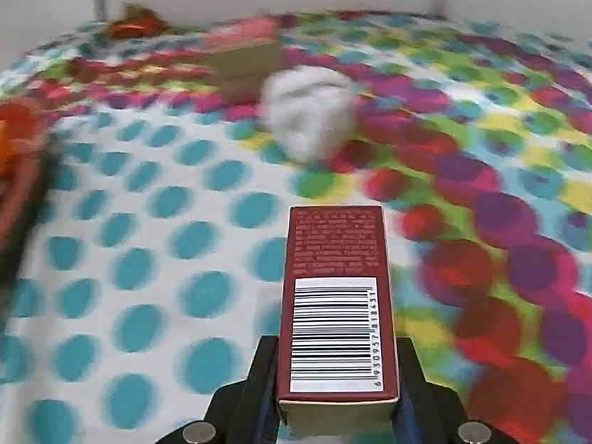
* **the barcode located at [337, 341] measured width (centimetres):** 2.1
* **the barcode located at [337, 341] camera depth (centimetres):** 10.2
